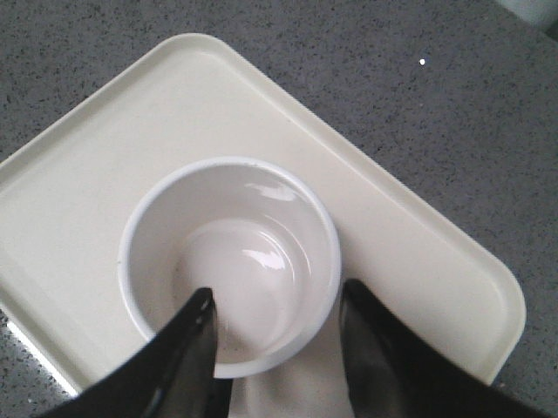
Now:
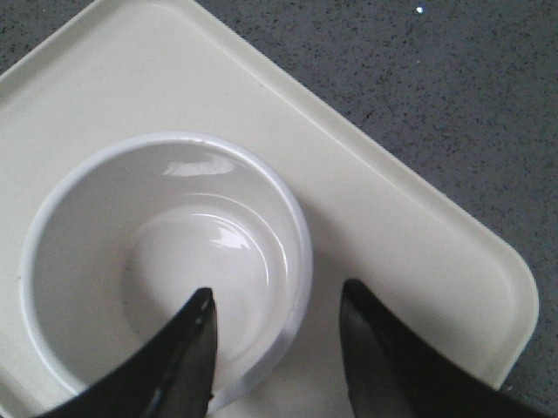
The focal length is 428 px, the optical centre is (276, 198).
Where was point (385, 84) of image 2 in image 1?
[393, 122]
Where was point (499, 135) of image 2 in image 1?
[490, 168]
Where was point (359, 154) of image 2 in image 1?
[372, 180]
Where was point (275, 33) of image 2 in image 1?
[300, 78]
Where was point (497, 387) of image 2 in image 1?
[489, 383]
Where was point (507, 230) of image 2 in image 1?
[498, 248]
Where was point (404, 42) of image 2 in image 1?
[409, 88]
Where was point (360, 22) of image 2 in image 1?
[372, 71]
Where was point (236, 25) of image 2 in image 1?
[268, 71]
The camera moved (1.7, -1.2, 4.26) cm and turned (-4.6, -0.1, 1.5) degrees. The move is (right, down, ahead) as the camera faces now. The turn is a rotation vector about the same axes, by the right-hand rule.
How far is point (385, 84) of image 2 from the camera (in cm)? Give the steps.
In image 1: (393, 122)
Lens distortion: small
Without the rotation = (393, 122) rotated by (4.6, 0.1, -1.5) degrees = (393, 83)
Disparity in x = 393 − 385 = 8 px, too small to triangulate
Depth by eye ≈ 27.3 cm
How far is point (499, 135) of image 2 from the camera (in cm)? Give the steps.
In image 1: (490, 168)
Lens distortion: small
Without the rotation = (490, 168) rotated by (4.6, 0.1, -1.5) degrees = (492, 127)
Disparity in y = 127 − 135 = -8 px, too small to triangulate
Depth by eye ≈ 27.0 cm
